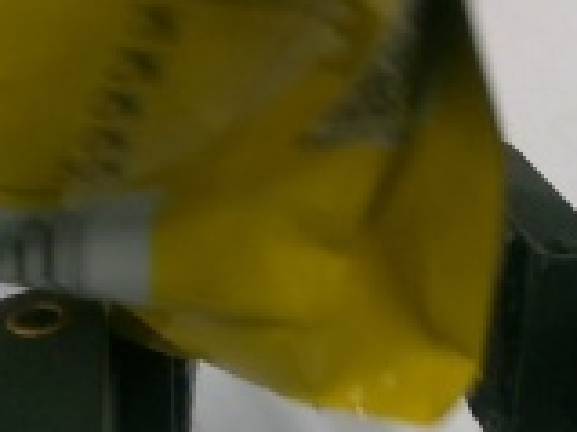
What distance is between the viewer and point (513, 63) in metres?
0.183

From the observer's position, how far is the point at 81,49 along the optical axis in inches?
1.72

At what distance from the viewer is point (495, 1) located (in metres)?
0.197

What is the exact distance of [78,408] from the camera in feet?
0.202

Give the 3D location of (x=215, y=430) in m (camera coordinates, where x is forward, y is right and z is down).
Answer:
(0.135, -0.012, 0.036)

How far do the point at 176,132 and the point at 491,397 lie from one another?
0.050 metres

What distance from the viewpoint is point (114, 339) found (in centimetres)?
7.4

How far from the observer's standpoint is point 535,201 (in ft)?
0.265

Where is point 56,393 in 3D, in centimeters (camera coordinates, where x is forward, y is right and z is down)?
(6.3, -1.8, 1.4)

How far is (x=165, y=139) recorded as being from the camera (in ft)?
0.164

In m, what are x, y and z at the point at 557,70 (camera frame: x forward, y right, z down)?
(0.182, 0.061, -0.034)

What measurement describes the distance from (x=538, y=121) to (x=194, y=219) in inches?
5.22

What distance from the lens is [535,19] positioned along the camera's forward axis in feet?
0.630

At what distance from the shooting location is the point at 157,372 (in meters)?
0.076
